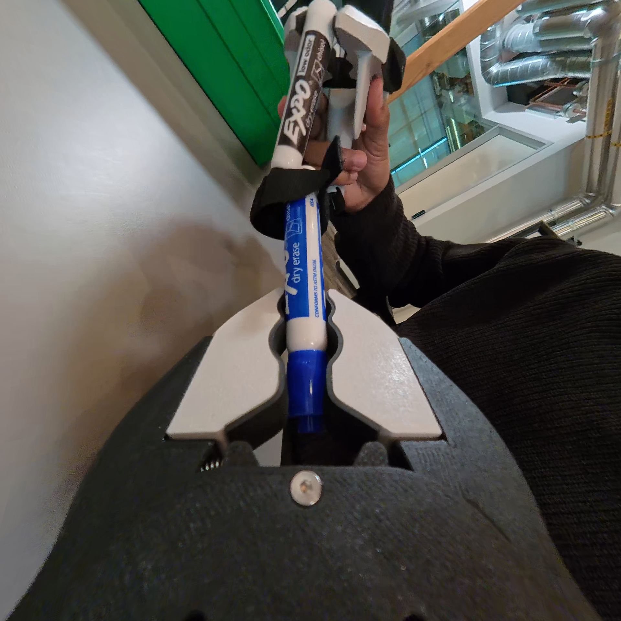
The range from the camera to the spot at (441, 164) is 3540 millimeters.
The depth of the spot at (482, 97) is 3383 millimeters.
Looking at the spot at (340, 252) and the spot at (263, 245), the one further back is the spot at (340, 252).
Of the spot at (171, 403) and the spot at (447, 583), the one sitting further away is the spot at (171, 403).
